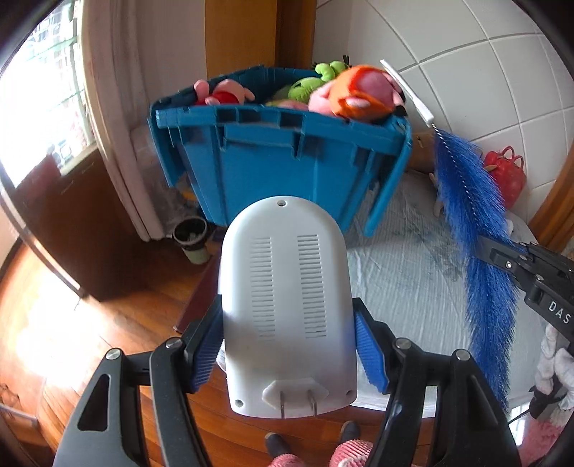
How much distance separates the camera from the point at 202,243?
118.0 centimetres

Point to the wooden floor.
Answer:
(72, 323)

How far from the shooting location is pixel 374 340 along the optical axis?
8.0cm

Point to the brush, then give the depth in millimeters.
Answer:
(474, 223), 123 millimeters

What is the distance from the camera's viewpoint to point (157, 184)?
115.6 centimetres

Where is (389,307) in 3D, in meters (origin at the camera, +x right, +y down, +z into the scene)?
(0.206, 0.131, 0.392)

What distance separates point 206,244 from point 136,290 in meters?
0.581

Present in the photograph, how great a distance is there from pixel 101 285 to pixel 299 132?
1565 mm

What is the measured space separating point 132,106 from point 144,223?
78.3cm

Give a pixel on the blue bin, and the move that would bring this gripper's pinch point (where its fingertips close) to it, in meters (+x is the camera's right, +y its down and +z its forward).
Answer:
(287, 169), offset (0.002, -0.149, 0.202)

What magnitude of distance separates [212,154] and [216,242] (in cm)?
97.2

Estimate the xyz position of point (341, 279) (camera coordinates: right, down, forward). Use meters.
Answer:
(0.027, 0.018, 0.106)

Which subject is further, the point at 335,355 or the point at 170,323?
the point at 170,323

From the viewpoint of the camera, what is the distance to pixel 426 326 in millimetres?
362

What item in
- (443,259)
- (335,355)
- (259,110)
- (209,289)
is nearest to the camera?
(335,355)

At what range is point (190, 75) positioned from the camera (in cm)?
83.7

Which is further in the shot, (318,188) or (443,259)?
(443,259)

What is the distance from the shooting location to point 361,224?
0.534 metres

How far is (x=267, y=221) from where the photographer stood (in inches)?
4.45

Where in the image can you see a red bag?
(506, 172)

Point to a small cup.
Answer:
(192, 239)

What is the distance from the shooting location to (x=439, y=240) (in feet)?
1.688
